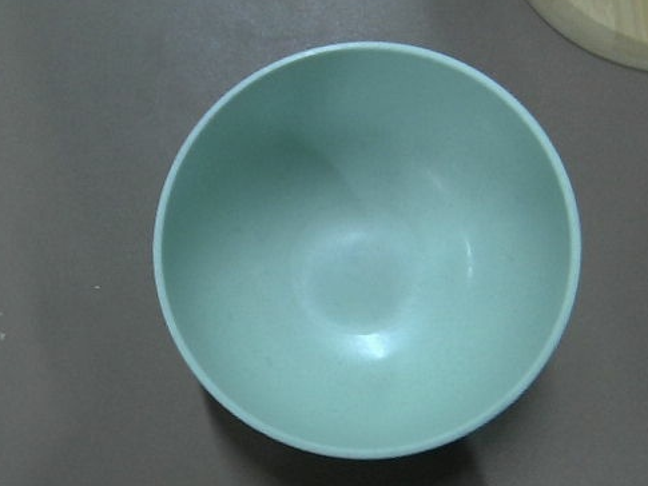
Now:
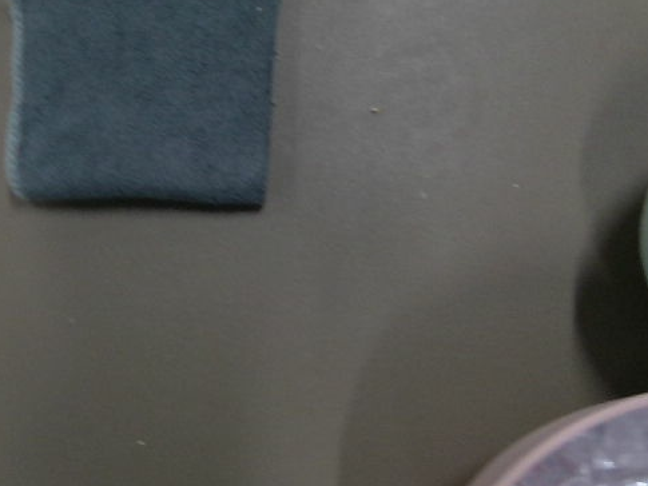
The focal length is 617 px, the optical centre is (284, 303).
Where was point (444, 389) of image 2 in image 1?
out of view
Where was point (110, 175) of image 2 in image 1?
out of view
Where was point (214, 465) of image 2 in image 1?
out of view
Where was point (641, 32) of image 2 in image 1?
[184, 63]
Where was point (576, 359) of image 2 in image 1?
[224, 460]
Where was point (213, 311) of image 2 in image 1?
out of view
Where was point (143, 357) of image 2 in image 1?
out of view
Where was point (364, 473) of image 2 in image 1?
out of view
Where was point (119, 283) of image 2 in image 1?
out of view
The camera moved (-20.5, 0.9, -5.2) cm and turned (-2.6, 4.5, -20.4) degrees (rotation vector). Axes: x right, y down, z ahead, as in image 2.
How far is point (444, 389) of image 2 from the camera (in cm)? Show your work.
Match in image 1: out of view, so can't triangulate
Estimated depth ≈ 30.0 cm
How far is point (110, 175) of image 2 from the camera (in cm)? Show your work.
Match in image 1: out of view, so can't triangulate
Estimated depth ≈ 29.2 cm
